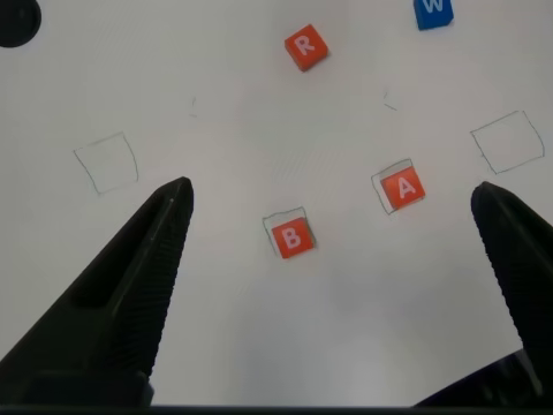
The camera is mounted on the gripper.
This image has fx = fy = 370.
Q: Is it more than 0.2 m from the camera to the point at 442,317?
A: Yep
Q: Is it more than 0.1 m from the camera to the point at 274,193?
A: Yep
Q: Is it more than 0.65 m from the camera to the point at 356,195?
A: Nope
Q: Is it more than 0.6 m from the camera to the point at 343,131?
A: Nope
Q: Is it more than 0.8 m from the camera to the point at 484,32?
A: Nope
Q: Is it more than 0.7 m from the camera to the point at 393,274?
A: Nope
